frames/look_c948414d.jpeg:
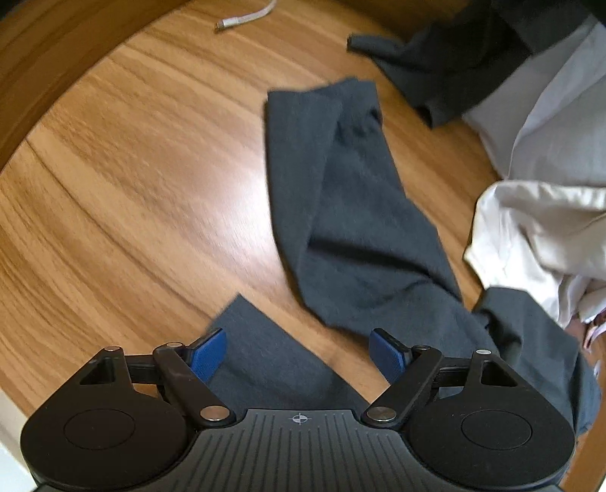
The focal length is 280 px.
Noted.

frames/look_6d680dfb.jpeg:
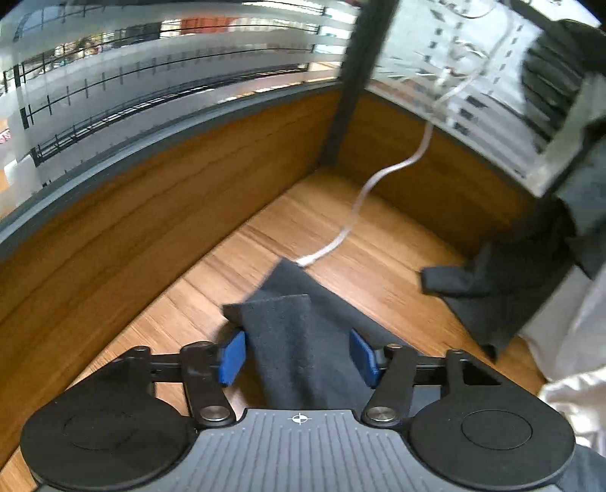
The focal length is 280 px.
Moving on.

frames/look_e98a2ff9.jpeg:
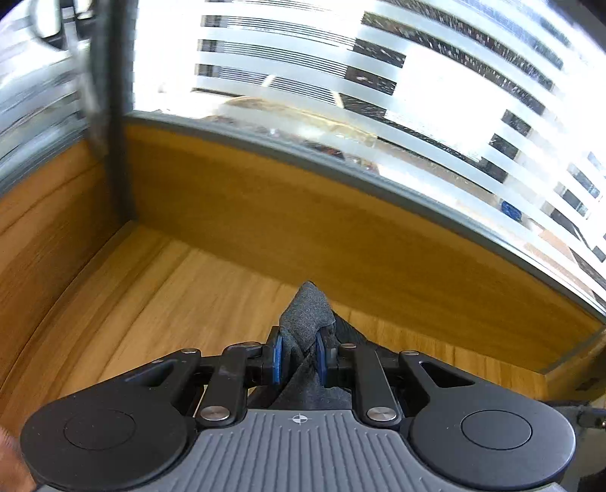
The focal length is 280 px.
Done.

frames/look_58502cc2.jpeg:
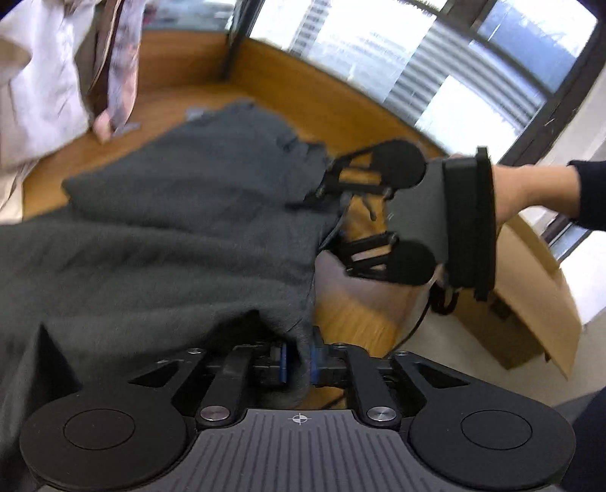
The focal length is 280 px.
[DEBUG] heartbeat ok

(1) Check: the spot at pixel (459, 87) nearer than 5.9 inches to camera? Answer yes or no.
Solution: No.
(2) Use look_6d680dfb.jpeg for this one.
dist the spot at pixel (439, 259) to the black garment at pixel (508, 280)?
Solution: 3.8 inches.
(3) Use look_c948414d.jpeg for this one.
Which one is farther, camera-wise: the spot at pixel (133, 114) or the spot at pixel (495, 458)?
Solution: The spot at pixel (133, 114).
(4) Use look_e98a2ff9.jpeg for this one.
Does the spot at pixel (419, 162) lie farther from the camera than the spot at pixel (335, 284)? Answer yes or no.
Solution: No.
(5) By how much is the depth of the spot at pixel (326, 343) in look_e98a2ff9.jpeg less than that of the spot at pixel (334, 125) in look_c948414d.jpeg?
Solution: 2.6 inches.
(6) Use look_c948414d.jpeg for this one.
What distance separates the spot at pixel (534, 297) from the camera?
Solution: 10.0 inches.
